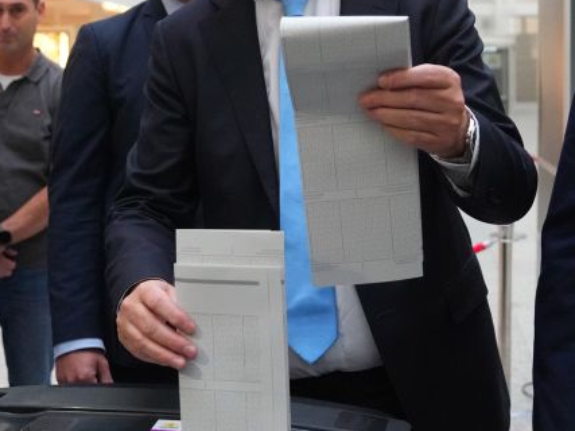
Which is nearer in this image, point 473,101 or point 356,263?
point 356,263

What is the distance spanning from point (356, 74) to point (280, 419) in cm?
40

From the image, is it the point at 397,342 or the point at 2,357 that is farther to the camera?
the point at 2,357

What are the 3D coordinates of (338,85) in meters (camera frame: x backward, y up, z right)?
(-1.19, 0.15, 0.06)

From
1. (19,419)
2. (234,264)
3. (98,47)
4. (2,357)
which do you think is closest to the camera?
(234,264)

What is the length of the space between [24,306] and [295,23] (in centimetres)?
277

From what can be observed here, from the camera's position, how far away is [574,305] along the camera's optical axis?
149 centimetres

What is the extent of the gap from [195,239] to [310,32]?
26 cm

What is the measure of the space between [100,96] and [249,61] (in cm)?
76

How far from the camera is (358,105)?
1217mm

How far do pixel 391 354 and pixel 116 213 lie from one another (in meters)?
0.49

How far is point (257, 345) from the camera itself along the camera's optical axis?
1106 mm

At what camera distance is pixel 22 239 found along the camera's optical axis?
3616 millimetres

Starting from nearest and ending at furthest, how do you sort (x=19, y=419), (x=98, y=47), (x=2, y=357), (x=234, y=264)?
(x=234, y=264)
(x=19, y=419)
(x=98, y=47)
(x=2, y=357)

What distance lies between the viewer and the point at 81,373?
2.12 m

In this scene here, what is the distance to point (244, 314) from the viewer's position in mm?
1105

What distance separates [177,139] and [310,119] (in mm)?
487

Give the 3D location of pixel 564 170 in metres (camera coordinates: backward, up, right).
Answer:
(-1.51, 0.07, 0.40)

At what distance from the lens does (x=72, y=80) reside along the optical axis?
7.46 feet

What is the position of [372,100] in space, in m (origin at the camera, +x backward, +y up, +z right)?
(-1.20, 0.14, 0.10)

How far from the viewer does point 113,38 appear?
2273mm

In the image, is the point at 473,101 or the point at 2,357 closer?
the point at 473,101

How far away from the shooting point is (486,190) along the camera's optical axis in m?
1.39
